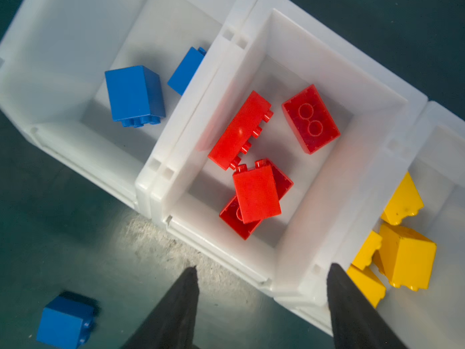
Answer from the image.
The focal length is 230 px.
<question>Tallying items from right to left across the image, does the small yellow studded plastic brick located at column 364, row 262 get tallied before the blue brick located at column 134, row 91?</question>
<answer>yes</answer>
<question>Reading the scene left to right like a line of text, which comes first, the small yellow studded plastic brick located at column 364, row 262 or the blue brick located at column 134, row 91?</question>
<answer>the blue brick</answer>
<question>For a loop over y counting up from 0 in top-left-origin pixel coordinates, which is reached first, the blue brick located at column 134, row 91 or the small yellow studded plastic brick located at column 364, row 262?</question>
<answer>the blue brick</answer>
